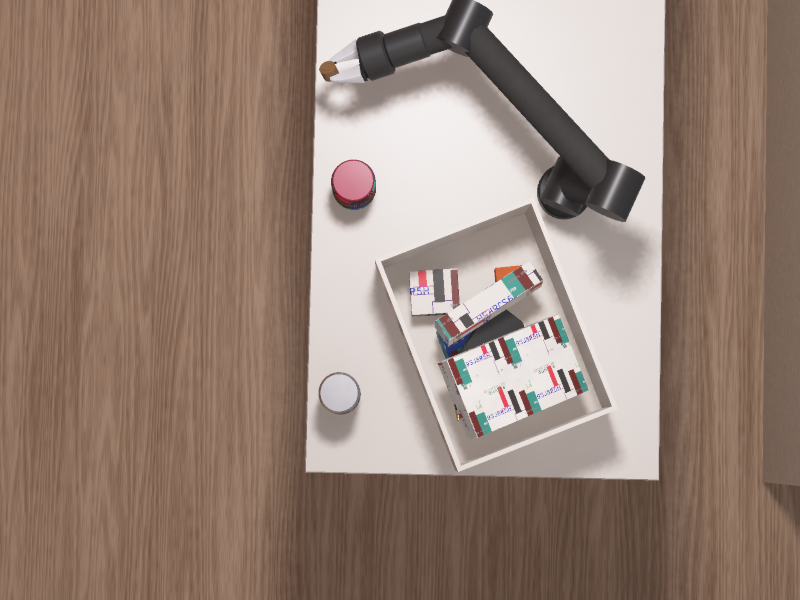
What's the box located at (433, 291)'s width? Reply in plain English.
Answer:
The box located at (433, 291) is roughly 0.3 ft across.
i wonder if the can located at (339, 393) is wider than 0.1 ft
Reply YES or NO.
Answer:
YES
